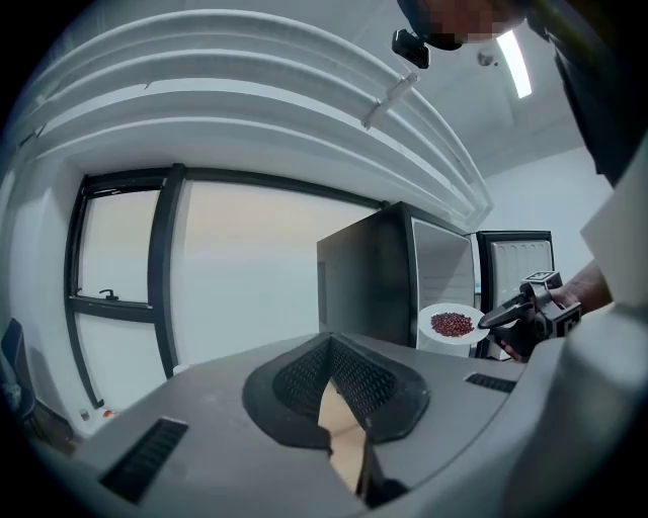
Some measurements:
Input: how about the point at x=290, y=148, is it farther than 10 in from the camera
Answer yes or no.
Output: yes
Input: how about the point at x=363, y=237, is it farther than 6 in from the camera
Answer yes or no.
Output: yes
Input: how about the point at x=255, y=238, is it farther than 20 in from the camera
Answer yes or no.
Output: yes
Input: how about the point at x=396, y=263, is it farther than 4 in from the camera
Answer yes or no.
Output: yes
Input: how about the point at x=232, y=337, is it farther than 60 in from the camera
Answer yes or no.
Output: no
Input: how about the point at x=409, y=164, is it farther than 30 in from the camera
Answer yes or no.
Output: yes
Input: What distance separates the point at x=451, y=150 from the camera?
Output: 33.7 in
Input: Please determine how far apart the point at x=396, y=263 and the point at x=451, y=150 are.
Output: 54.7 in
